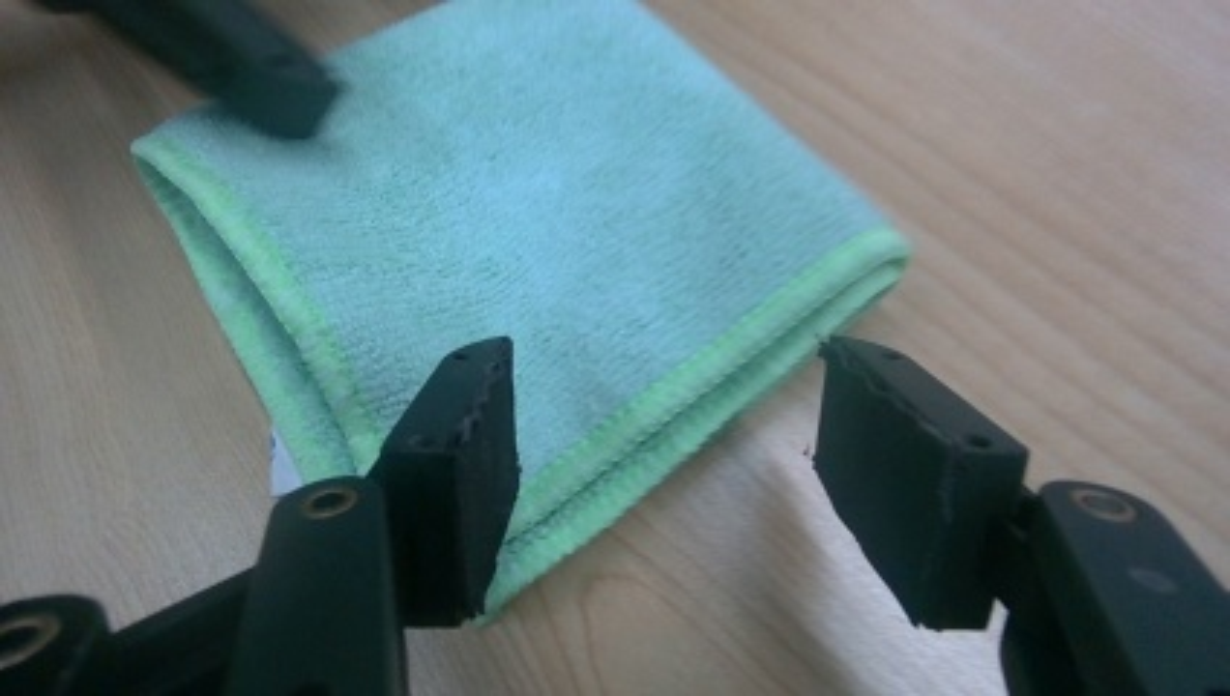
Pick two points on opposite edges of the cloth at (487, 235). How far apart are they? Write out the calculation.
Real size ≈ 12.1 cm
Endpoints: (273, 417), (701, 55)
Size in the image = √((701 - 273)² + (417 - 55)²) = 561 px
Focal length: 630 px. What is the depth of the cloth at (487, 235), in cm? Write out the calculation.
Distance from the camera = focal length · real size / size in the image = 630 · 12.1 / 561 = 13.6 cm
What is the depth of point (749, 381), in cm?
10.9
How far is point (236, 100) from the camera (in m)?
0.120
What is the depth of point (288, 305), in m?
0.101
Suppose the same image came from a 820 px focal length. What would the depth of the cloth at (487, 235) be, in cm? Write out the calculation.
Distance from the camera = focal length · real size / size in the image = 820 · 12.1 / 561 = 17.7 cm
